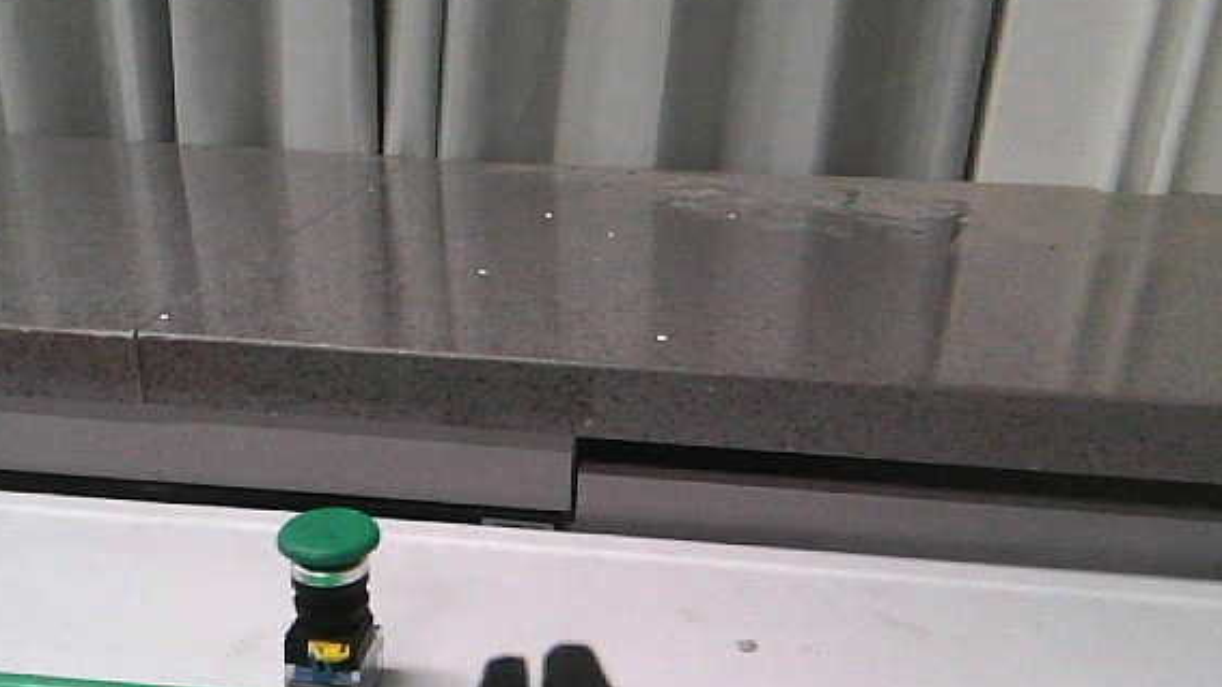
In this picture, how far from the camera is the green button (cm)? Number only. 39.4
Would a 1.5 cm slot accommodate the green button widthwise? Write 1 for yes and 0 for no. 0
